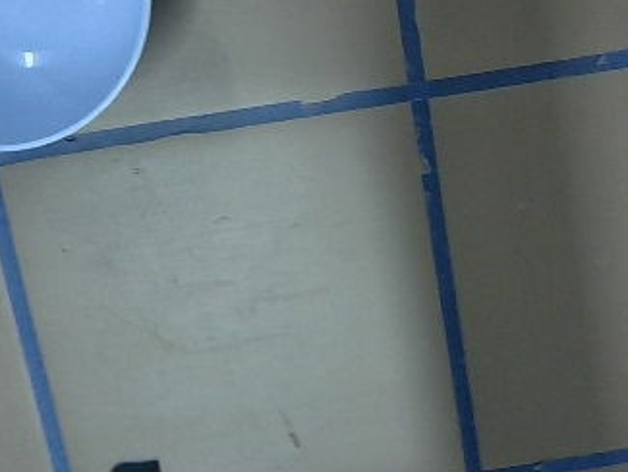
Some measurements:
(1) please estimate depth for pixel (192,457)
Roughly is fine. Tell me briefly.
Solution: The depth of pixel (192,457) is 0.55m.
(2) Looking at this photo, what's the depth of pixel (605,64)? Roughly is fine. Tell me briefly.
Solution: The distance from the camera to pixel (605,64) is 0.48m.
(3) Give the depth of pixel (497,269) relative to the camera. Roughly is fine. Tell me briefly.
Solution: The range from the camera to pixel (497,269) is 0.51m.
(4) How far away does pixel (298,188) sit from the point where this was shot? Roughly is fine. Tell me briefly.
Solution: The camera is separated from pixel (298,188) by 0.50m.
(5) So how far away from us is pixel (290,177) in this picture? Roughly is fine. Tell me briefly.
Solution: The distance from the camera to pixel (290,177) is 0.50m.
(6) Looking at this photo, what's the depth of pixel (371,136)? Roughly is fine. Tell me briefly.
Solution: Seen from the camera, pixel (371,136) lies at a depth of 0.49m.
